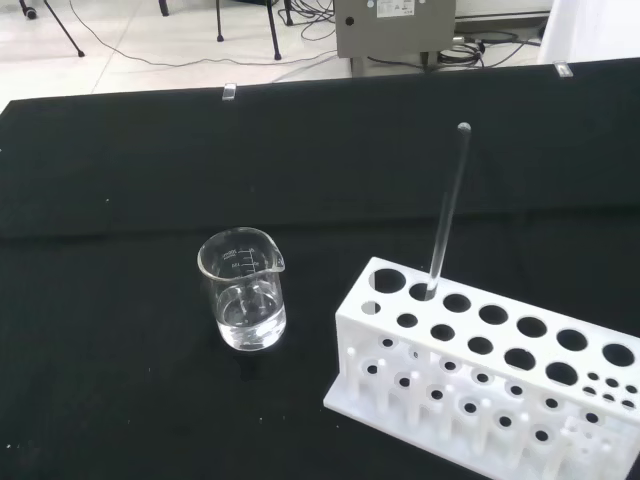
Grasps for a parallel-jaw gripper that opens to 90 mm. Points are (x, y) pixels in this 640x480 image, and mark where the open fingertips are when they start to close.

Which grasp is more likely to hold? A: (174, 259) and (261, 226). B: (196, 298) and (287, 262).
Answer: B

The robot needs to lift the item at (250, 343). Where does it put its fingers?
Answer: [[192, 287], [292, 264]]

